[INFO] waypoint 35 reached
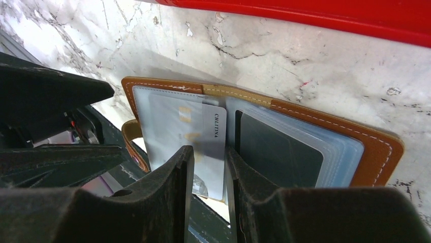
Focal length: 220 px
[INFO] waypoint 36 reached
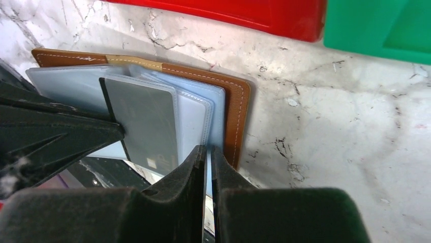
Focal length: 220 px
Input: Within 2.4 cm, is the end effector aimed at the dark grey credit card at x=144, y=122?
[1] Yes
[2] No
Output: 2
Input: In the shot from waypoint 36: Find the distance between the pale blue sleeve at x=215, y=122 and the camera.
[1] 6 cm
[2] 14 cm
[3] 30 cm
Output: 2
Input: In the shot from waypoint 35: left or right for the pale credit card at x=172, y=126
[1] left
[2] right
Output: 1
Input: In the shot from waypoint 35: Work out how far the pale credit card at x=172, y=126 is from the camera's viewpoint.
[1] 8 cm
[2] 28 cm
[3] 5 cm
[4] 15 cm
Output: 4
